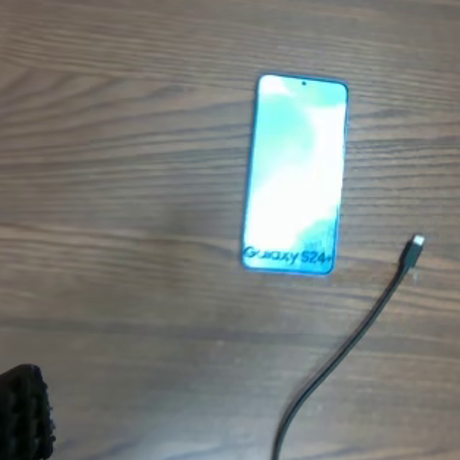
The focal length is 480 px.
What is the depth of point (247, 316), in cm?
38.6
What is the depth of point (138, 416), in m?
0.377
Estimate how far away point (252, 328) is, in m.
0.386
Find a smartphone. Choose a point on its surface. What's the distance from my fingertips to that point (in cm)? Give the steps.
Where the fingertips would meet: pixel (274, 392), depth ≈ 9.5 cm
Smartphone: pixel (299, 133), depth ≈ 38.3 cm
Ahead = object depth − fingertip depth = 38.3 − 9.5 = 28.8 cm
Right of the fingertips ≈ 1.7 cm
Down from the fingertips ≈ -10.6 cm
Total distance = √(ahead² + right² + down²) = √(28.8² + 1.7² + (-10.6)²) = 30.7 cm
